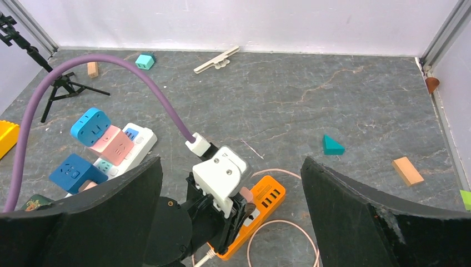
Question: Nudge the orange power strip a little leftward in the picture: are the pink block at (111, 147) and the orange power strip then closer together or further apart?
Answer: Closer together.

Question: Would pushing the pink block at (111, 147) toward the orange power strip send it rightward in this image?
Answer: Yes.

